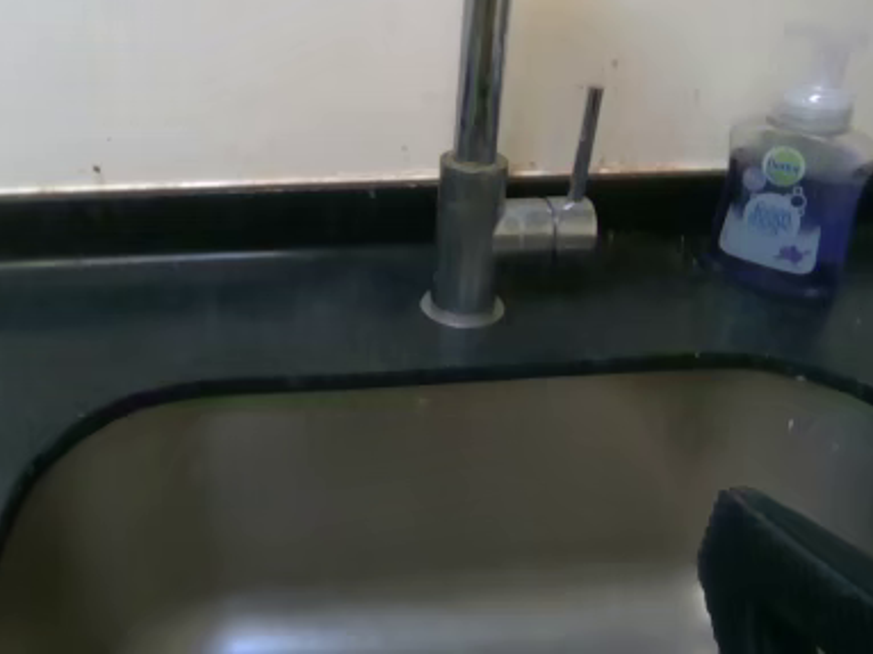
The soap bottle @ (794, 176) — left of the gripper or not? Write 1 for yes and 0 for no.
0
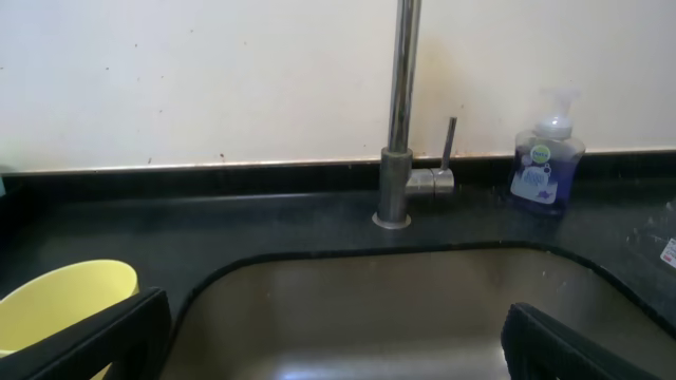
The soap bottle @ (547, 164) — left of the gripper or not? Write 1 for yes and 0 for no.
0
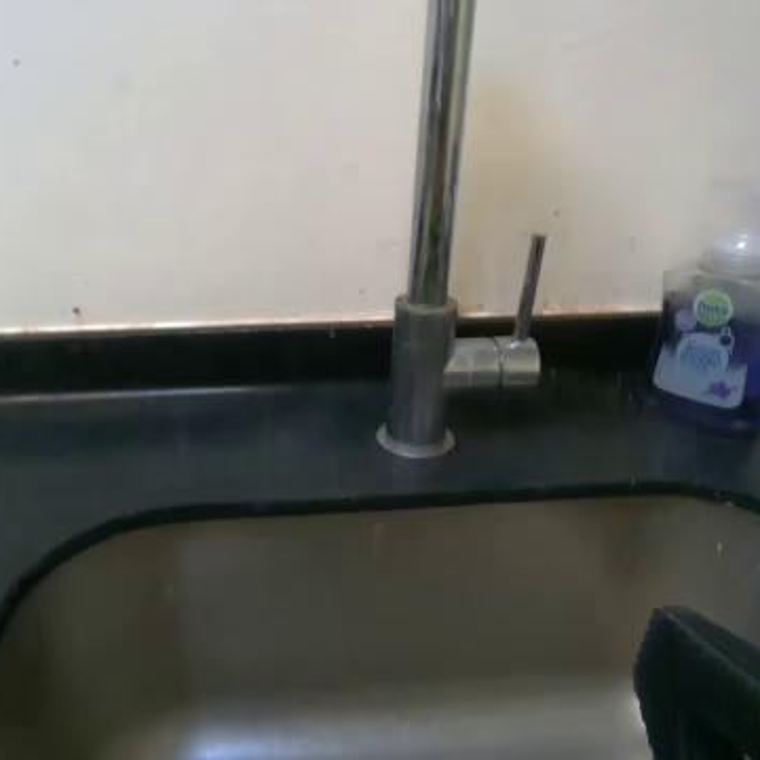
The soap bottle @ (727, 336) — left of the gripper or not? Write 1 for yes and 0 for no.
0
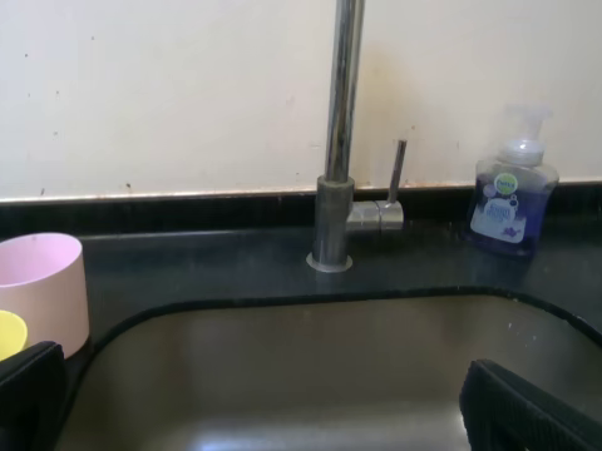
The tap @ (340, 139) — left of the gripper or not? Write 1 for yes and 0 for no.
0
